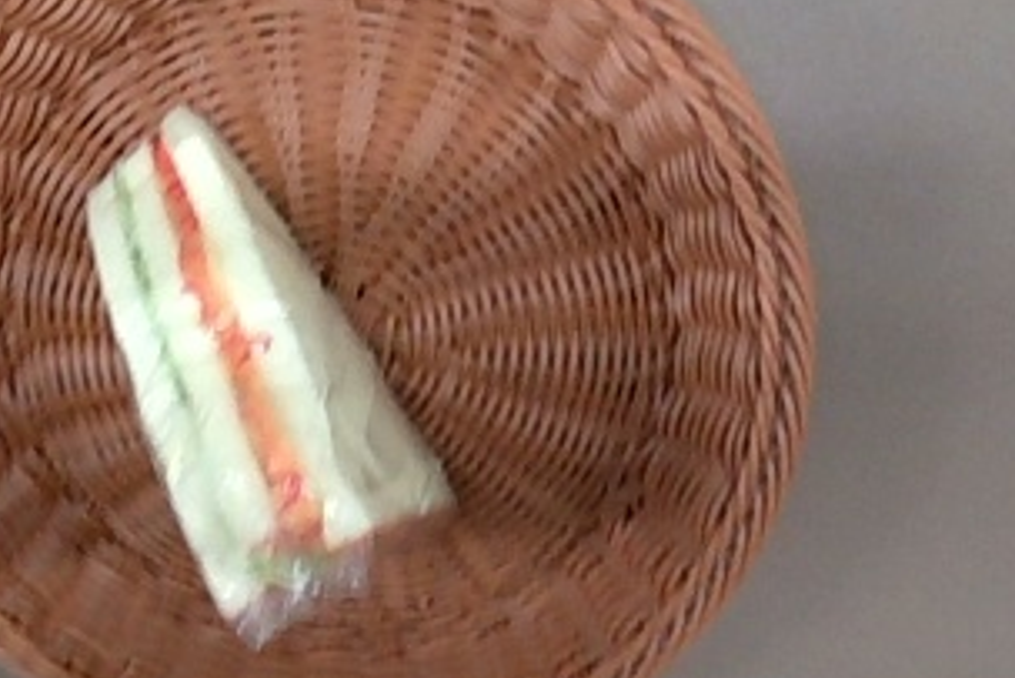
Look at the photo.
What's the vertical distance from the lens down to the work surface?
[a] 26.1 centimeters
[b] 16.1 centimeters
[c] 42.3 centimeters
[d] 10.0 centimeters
[c] 42.3 centimeters
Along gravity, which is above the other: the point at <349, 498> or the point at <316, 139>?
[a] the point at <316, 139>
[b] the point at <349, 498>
[b] the point at <349, 498>
